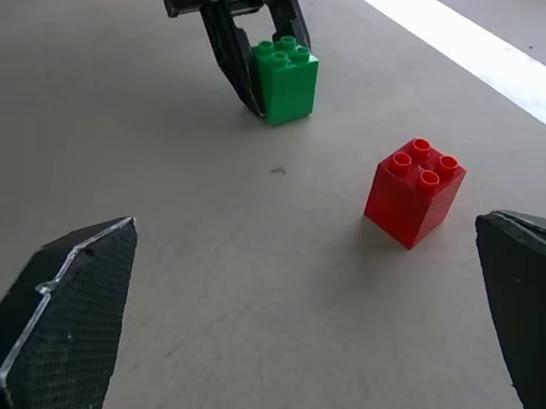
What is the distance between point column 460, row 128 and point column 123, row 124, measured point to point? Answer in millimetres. Around 201 millimetres, point to point.
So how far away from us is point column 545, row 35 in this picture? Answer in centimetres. Looks like 37.4 centimetres.
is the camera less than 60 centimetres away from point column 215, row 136 yes
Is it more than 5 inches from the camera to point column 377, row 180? yes
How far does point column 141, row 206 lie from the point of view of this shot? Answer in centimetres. I'd say 24.4 centimetres.
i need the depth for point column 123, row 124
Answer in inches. Roughly 11.1 inches.
